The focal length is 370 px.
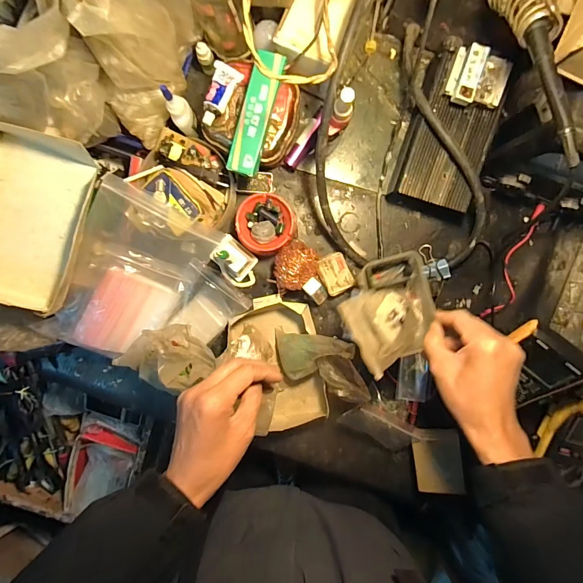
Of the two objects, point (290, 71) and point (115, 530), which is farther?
point (290, 71)

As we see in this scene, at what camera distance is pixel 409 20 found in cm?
46.5

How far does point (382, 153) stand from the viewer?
534mm

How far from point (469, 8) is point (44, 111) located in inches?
18.81

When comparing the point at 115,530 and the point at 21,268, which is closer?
the point at 115,530

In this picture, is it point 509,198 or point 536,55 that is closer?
point 536,55

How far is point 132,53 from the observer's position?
0.37 m

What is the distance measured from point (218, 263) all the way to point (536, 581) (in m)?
0.47

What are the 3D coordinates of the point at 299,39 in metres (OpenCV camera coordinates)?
(0.009, -0.295, 0.434)

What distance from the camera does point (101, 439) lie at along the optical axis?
27.67 inches

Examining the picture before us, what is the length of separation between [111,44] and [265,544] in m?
0.55

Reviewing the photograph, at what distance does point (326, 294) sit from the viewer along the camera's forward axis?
536mm

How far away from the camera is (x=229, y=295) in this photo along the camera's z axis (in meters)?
0.53

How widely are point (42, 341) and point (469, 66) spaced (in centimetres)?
64.5

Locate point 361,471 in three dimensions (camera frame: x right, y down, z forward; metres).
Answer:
(0.112, 0.288, 0.593)

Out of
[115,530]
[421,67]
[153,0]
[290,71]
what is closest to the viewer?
[115,530]

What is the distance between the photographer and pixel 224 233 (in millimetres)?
534

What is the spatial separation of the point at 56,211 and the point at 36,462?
57.1 cm

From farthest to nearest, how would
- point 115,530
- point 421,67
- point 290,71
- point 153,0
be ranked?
point 421,67 → point 290,71 → point 153,0 → point 115,530

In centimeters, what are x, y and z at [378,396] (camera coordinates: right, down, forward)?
(12.6, 15.3, 54.0)

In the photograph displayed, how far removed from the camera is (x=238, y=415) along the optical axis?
36.4cm

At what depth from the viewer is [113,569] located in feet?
1.00

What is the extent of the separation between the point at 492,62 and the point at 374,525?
0.62 metres
